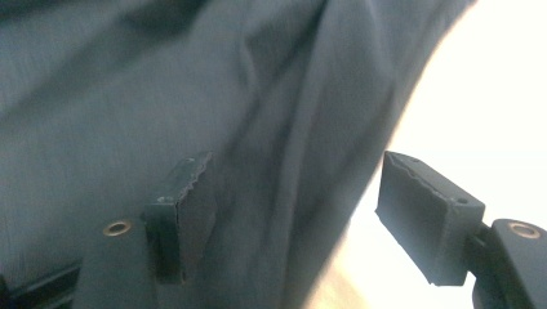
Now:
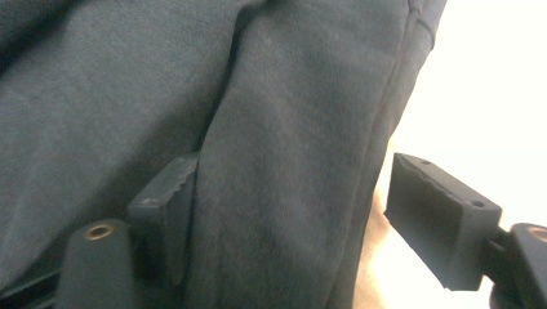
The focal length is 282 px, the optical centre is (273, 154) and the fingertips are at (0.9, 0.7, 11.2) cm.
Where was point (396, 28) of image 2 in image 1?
out of view
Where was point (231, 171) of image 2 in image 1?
[395, 45]
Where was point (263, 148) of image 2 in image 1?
[404, 37]
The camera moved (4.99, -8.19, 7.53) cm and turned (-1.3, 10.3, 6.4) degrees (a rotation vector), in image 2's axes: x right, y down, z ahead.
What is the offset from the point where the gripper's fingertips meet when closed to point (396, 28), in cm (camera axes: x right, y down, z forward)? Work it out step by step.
Same point in image 1: out of view, so can't triangulate
Estimated depth: about 13.9 cm
Right of the camera: about 6.2 cm
Down from the camera: about -6.3 cm
Offset = (right, down, depth) - fingertips = (6.2, -6.3, 13.9) - (0.9, 0.7, 11.2) = (5.3, -7.0, 2.7) cm
If I closed now, would that point be between the fingertips? no
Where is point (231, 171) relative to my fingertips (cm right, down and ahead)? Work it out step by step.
Same point in image 1: (395, 45)
Lens distortion: small
With the camera's turn undone = (395, 45) rotated by (1.3, -10.3, -6.4) degrees = (327, 34)
Shift in y = 34 - 171 = -137 px
Pixels from centre = 34 - 154 = -120 px
Depth = (focal length * move down - pixels from centre * move ahead) / shift = (282 * (-8.19) - (-120) * 7.53) / (-137) = (-2309.58 - (-903.6)) / (-137) = -1405.98 / (-137) = 10.3 cm
Right of the camera = (x - centre x) * depth / focal length = (231 - 273) * 10.3 / 282 = -1.5 cm
Down from the camera = (y - centre y) * depth / focal length = (171 - 154) * 10.3 / 282 = 0.6 cm
Offset = (right, down, depth) - fingertips = (-1.5, 0.6, 10.3) - (0.9, 0.7, 11.2) = (-2.4, -0.1, -0.9) cm
If I closed now, would that point be between the fingertips? maybe
